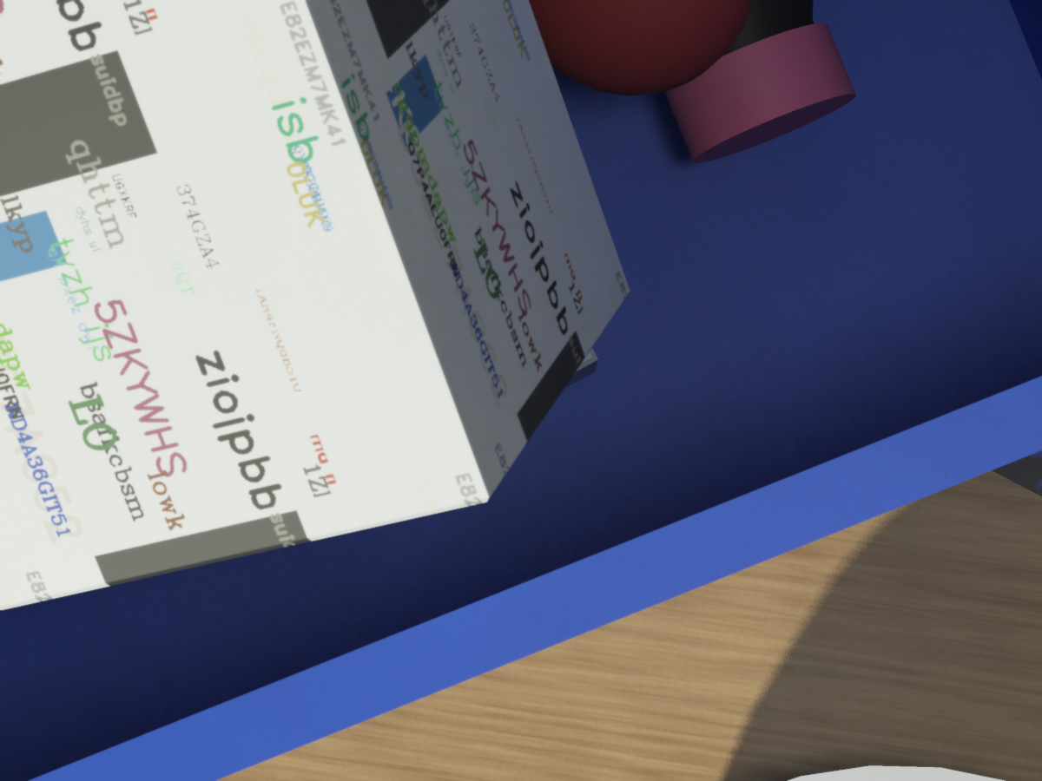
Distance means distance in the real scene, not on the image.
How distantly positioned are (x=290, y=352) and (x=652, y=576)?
0.184ft

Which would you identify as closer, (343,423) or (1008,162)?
(343,423)

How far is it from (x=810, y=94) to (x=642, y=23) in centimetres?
5.0

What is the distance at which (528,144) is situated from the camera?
437mm

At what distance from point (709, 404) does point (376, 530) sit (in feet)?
0.21

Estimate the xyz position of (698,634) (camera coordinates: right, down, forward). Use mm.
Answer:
(32, 43, 588)

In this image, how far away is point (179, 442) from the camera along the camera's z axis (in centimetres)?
40.8

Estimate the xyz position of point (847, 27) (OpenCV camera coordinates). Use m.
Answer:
(0.058, -0.065, 0.592)

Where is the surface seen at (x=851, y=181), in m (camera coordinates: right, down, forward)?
(0.059, -0.037, 0.590)

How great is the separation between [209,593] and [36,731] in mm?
39

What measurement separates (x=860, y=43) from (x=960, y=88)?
19 mm

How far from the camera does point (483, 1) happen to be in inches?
17.07

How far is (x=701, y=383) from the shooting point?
587 mm

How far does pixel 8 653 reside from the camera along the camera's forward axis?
584 millimetres

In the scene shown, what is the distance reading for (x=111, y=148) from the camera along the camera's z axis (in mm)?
395

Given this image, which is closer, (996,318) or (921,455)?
(921,455)

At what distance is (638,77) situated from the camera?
52.0 cm

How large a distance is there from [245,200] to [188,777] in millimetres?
76

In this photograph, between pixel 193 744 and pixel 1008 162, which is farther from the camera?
pixel 1008 162

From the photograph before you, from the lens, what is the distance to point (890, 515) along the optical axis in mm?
589

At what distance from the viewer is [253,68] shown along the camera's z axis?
1.265ft
